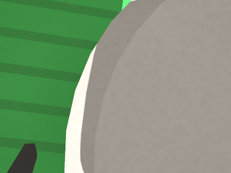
The range from the camera to point (72,81) is 6 in.
Looking through the camera, point (17,119) is about 6 in away.
The estimated depth of point (34,75) from the camera is 6 in.
